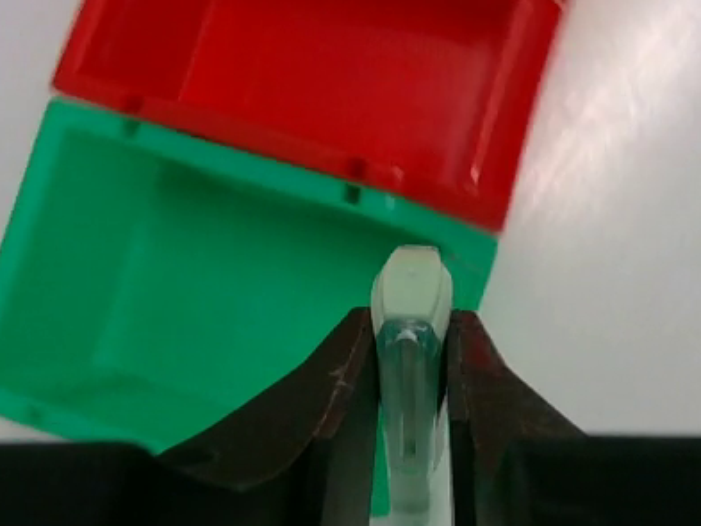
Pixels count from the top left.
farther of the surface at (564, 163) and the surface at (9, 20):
surface at (9, 20)
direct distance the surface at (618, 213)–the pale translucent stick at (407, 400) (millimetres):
211
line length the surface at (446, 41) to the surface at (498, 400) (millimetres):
266
